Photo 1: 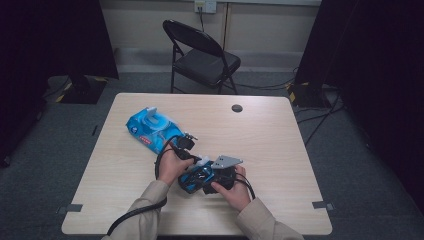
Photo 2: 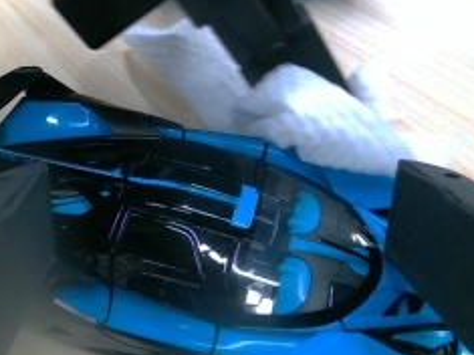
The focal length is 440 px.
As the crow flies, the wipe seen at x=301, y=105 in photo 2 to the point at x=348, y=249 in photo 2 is 3.4 cm.
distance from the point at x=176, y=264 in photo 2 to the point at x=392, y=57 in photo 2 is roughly 14.1 cm
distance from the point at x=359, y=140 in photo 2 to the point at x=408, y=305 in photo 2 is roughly 3.4 cm
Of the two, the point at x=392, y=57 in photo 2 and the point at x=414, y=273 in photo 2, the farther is the point at x=392, y=57 in photo 2.
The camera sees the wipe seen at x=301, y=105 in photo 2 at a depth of 10.3 cm.
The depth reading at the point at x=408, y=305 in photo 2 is 8.9 cm.
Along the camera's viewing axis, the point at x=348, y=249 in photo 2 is 9.4 cm out.
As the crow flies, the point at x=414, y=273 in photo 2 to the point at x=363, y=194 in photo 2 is 2.3 cm.
